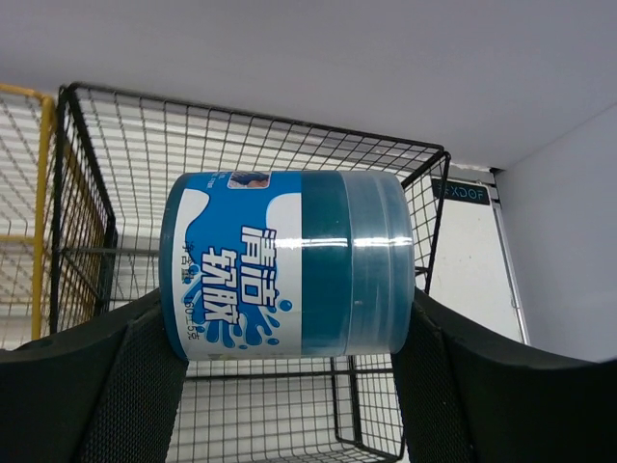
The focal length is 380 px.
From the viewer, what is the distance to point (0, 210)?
37.5 cm

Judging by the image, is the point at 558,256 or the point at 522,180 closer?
the point at 558,256

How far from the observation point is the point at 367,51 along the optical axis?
0.41 meters

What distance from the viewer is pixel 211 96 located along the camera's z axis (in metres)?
0.46

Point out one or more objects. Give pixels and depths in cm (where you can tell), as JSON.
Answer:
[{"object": "round blue jar", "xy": [289, 265], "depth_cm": 9.6}, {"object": "black rack", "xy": [241, 135]}]

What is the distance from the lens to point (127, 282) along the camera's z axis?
39.3 centimetres

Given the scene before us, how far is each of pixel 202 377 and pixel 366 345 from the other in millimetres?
323

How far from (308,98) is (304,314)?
422mm

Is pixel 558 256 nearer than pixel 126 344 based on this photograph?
No

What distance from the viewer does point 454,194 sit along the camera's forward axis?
1.978 ft

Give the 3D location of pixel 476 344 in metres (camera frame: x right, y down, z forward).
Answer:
(0.035, 0.022, 0.078)

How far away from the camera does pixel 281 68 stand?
1.395 feet

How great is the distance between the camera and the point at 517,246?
630mm

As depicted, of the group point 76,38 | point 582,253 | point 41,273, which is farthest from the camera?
point 582,253

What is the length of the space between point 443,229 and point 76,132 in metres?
0.49

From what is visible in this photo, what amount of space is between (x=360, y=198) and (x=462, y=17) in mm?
363

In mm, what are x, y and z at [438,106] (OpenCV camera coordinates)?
(171, -172, 495)

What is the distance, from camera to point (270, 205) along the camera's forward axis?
10.0 centimetres
